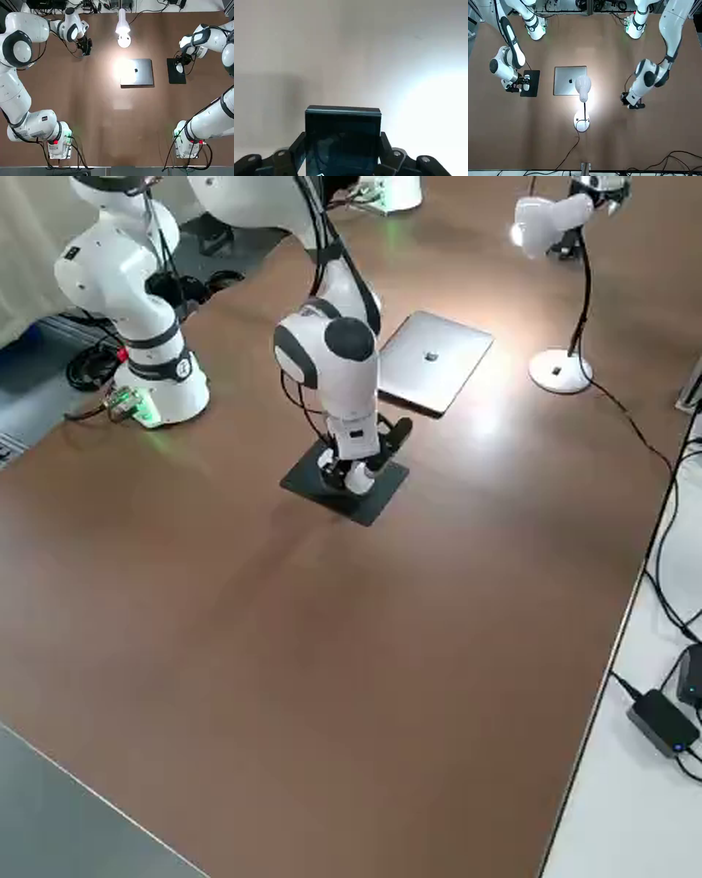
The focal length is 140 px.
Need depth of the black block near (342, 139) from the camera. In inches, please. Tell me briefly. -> 5.5 in or so.
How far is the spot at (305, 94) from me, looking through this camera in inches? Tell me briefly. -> 8.1 in, roughly.
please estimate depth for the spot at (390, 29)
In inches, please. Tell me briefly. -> 7.8 in from the camera.
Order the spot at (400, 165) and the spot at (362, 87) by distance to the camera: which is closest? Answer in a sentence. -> The spot at (400, 165) is closest.
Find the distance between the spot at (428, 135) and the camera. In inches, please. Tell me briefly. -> Around 9.1 in.
